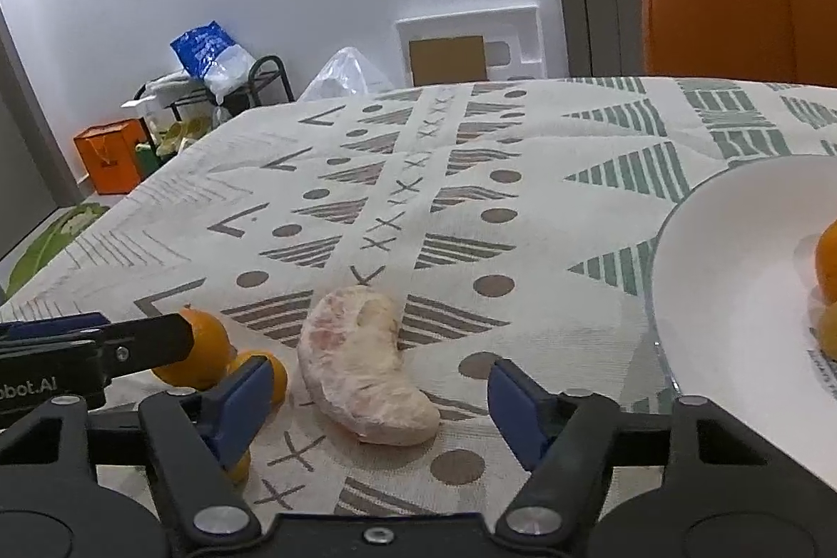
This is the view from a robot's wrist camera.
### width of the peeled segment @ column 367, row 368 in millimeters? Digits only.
40

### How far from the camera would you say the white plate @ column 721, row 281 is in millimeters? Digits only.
187

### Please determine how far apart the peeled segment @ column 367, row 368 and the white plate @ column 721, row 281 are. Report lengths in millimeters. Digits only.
150

